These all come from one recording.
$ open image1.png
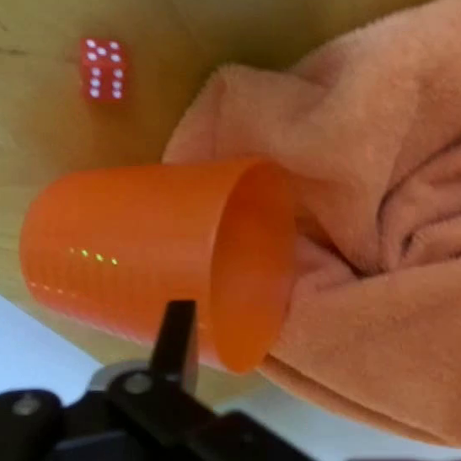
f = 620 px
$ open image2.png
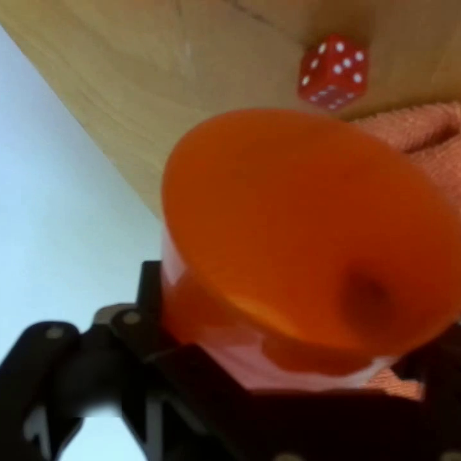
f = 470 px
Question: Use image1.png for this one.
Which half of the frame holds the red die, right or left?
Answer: Left.

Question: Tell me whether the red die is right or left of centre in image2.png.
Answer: Right.

